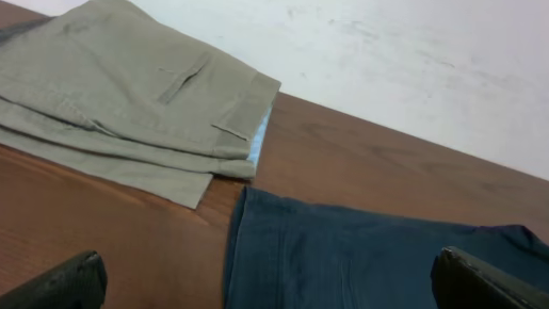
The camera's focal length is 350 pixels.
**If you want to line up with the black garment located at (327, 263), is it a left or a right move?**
right

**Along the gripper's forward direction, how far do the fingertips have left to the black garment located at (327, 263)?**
16.7 centimeters

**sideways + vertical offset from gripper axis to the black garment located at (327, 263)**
5.3 centimeters to the right / 16.6 centimeters down

